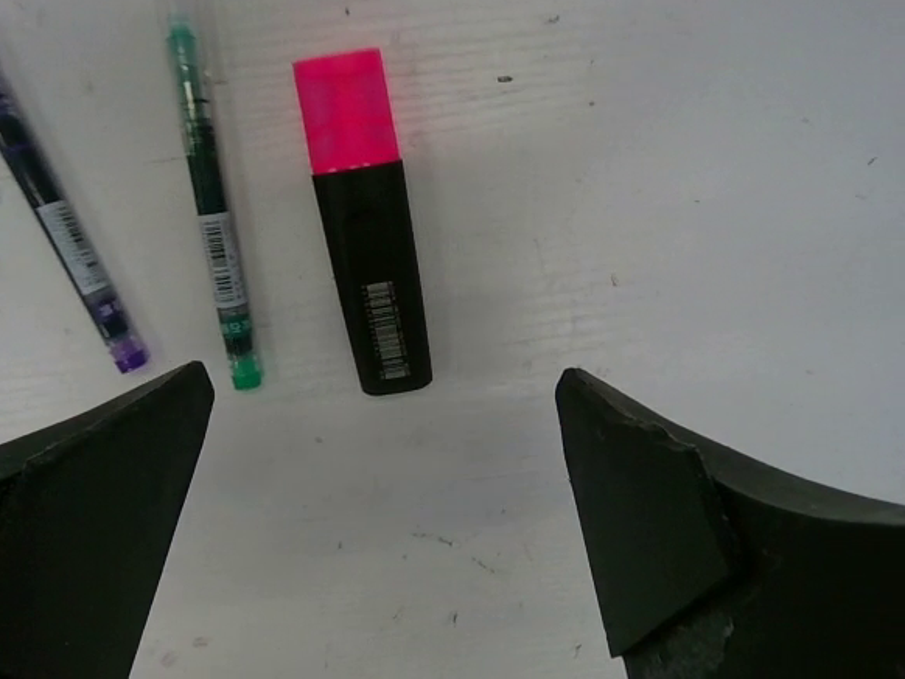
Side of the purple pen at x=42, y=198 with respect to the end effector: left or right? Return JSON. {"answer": "left"}
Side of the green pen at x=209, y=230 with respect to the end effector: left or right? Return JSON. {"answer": "left"}
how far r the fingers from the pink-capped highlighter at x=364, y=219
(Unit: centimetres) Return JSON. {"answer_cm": 5.6}
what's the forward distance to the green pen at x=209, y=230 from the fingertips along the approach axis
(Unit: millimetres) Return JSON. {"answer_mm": 58}
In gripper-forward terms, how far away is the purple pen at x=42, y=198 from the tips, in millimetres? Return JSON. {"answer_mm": 64}
